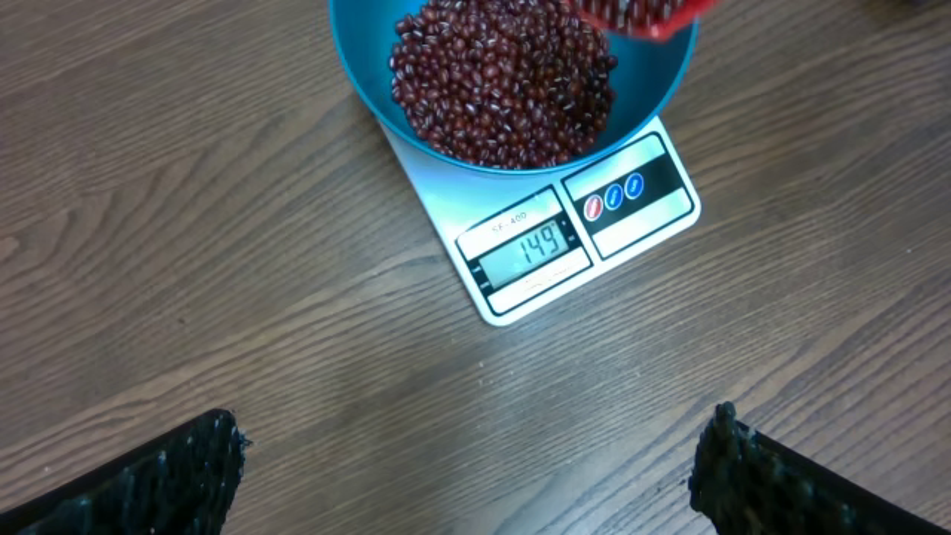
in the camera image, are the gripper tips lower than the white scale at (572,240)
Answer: Yes.
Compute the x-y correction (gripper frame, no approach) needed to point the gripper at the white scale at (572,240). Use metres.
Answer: 0.058 metres right, then 0.041 metres down.
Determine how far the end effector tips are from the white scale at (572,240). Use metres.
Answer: Roughly 0.211 metres.
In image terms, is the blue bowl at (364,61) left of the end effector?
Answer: Yes
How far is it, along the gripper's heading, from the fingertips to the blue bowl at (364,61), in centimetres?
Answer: About 18.9 centimetres.
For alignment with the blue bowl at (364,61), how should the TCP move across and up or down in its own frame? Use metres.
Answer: 0.055 metres left, then 0.059 metres up.
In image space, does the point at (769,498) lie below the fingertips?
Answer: Yes.
